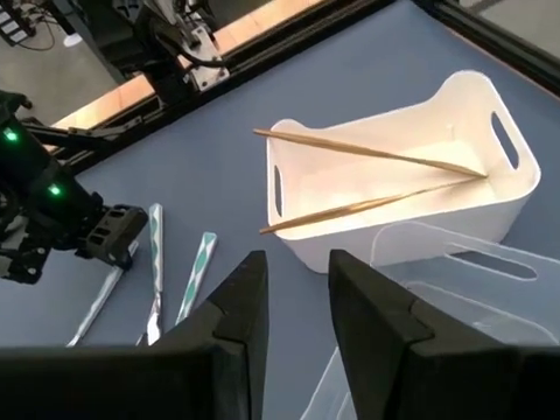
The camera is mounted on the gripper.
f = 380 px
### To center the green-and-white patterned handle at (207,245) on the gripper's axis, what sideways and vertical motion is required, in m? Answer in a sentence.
The gripper should go 0.064 m left and 0.125 m down.

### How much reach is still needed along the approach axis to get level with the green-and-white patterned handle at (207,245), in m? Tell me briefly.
About 0.279 m.

